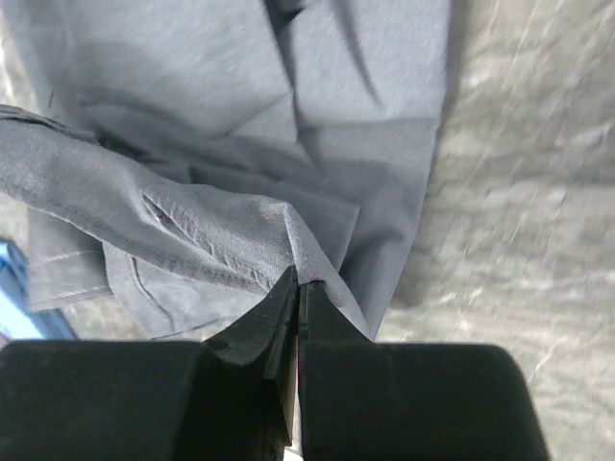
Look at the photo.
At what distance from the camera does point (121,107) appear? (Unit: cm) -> I'd estimate 22.1 cm.
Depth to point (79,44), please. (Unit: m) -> About 0.213 m.
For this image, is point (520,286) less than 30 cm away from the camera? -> yes
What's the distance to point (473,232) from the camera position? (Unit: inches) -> Looks like 7.1 in.
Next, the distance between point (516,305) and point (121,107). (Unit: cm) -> Approximately 24.5 cm.
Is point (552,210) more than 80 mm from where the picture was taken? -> yes
